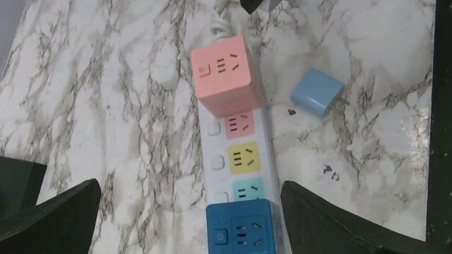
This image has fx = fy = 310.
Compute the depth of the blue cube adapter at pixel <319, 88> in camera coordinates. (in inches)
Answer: I'd estimate 13.2 in.
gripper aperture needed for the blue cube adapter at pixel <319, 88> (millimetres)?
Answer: About 41 mm.
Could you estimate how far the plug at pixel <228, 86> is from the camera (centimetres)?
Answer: The camera is 30.4 cm from the plug at pixel <228, 86>.
